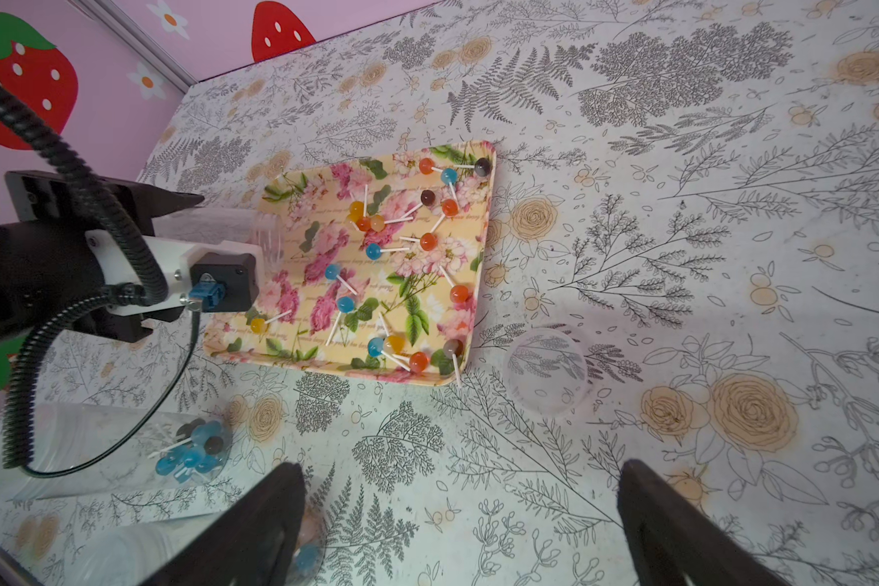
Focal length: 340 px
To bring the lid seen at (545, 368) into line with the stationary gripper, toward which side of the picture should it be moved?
left

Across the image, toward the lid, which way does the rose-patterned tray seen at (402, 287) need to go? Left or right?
right

